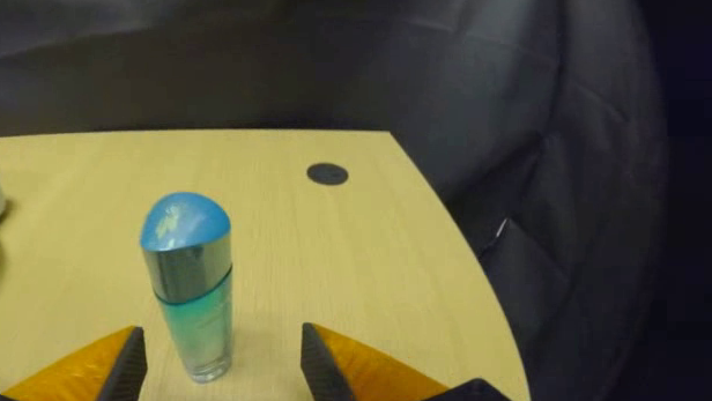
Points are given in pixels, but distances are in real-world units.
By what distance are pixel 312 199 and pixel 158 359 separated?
0.285 m

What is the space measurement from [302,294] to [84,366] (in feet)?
0.817

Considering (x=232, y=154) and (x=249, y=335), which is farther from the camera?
(x=232, y=154)

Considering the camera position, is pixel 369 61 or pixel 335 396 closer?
pixel 335 396

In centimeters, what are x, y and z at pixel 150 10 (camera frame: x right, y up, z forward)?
(-29.1, 34.5, 46.2)

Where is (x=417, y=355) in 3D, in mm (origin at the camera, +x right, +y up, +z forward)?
(62, -143, 296)

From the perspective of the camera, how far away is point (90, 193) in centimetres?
40.0

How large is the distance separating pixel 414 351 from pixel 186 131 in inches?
20.97

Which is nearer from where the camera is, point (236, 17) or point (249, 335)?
point (249, 335)

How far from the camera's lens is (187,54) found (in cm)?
52.8

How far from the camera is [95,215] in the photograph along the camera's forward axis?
1.201 ft

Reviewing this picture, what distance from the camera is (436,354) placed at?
0.986ft

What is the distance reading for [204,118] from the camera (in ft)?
1.999

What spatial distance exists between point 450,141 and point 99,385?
74.2 centimetres

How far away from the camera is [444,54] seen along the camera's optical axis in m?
0.629

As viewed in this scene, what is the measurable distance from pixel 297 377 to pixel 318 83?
517 millimetres

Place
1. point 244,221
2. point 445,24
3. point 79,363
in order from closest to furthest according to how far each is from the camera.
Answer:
1. point 79,363
2. point 244,221
3. point 445,24

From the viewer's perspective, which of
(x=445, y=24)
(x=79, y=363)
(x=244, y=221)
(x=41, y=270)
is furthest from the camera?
(x=445, y=24)

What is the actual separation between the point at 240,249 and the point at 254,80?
0.360m

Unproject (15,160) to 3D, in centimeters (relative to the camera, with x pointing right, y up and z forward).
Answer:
(-55.2, 8.2, 43.9)

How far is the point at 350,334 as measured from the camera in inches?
11.98

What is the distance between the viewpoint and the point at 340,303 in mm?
332

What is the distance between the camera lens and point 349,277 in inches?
14.28
